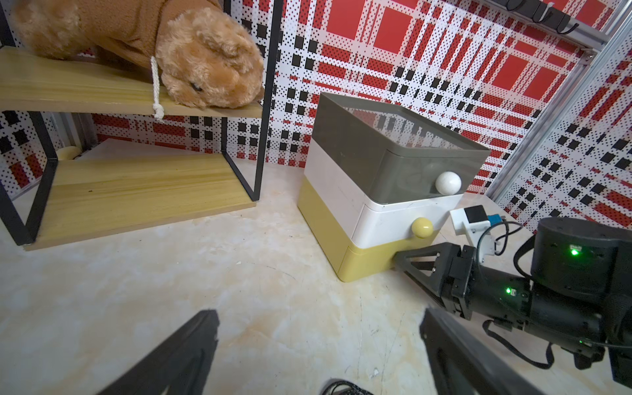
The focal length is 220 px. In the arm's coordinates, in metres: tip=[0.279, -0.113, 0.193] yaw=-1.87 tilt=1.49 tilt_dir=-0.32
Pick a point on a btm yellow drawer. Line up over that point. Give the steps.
Btm yellow drawer: pixel (369, 259)
Going straight down, the gripper lands: below the picture
Error right in the picture ≈ 0.111 m
Error up in the picture ≈ 0.180 m
Picture right, in the arm's axes = (cos(yaw), sin(yaw)) = (cos(-1.87), sin(-1.87)) = (-0.295, -0.956)
Picture up, in the arm's axes = (-sin(yaw), cos(yaw)) = (0.956, -0.295)
Move = error right * picture right + error up * picture up = 0.111 * (-0.295, -0.956) + 0.180 * (0.956, -0.295) = (0.139, -0.159) m
Goal = tip + move = (0.279, -0.113) + (0.139, -0.159) = (0.418, -0.272) m
Length of the move = sqrt(0.139^2 + (-0.159)^2) = 0.211 m
Lined up before moving (within 0.02 m)? 0.211 >= 0.02, so no
